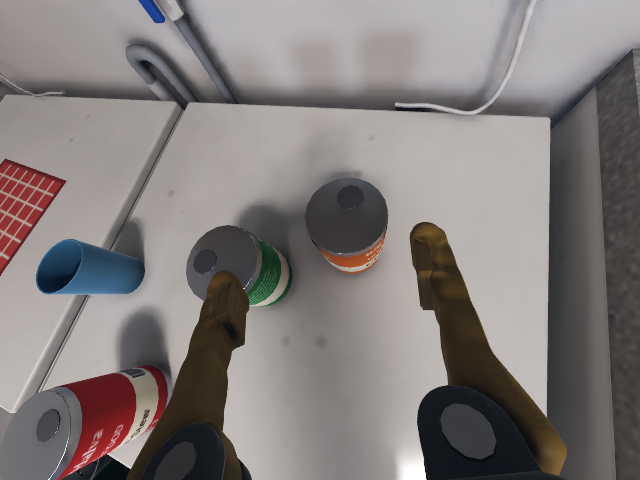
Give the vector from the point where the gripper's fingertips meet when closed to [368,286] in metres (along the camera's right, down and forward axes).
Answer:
(0.057, 0.041, 0.139)

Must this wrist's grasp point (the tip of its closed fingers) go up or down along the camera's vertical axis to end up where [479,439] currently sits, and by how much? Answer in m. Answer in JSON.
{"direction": "down", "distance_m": 0.021}

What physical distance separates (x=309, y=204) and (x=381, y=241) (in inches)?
2.88

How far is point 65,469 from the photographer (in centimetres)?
18.5

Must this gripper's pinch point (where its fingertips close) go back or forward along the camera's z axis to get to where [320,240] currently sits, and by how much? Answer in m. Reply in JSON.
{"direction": "forward", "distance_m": 0.057}

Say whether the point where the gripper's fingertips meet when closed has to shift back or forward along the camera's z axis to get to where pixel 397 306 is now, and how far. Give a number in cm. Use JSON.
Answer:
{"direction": "forward", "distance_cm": 12.6}

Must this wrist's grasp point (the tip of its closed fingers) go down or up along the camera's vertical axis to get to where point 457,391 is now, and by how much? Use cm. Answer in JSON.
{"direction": "down", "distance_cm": 1.7}

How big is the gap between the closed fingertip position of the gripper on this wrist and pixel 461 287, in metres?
0.07

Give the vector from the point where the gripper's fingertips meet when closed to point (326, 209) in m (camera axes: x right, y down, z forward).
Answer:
(0.004, -0.043, 0.065)

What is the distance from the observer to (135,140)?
1.458 ft

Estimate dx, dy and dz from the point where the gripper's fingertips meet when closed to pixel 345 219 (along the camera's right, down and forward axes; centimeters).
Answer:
(2.0, -3.4, 5.8)

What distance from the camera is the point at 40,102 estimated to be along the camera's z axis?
0.56 meters

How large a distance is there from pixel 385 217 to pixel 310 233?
0.212 feet

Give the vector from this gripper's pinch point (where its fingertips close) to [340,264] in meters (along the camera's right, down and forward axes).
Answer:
(0.019, 0.009, 0.094)

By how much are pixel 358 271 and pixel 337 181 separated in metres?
0.11

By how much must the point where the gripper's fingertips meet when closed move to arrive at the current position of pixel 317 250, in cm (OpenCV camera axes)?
(-0.5, -0.2, 16.6)

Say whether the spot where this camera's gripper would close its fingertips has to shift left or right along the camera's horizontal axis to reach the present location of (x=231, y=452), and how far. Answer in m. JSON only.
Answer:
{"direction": "left", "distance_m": 0.026}

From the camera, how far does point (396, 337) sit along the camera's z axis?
0.25m

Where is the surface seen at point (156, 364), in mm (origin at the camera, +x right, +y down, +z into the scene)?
(-217, 165, 298)

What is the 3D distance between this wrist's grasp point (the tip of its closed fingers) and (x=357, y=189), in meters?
0.09
